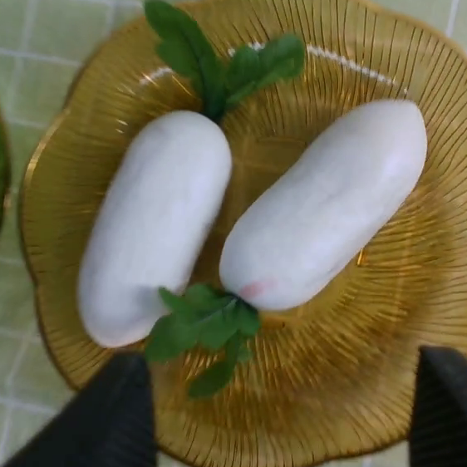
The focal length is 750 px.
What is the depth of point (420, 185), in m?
0.379
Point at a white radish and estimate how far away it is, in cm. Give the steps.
Position in the image: (314, 218)
Opposite edges: (239, 296), (419, 111)
Apparent size = √((419 - 239)² + (296 - 111)²) = 258 px
True size ≈ 11.9 cm
Depth = focal length × true size / apparent size = 750 × 11.9 / 258 = 34.6 cm
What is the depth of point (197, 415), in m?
0.367
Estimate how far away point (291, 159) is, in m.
0.394
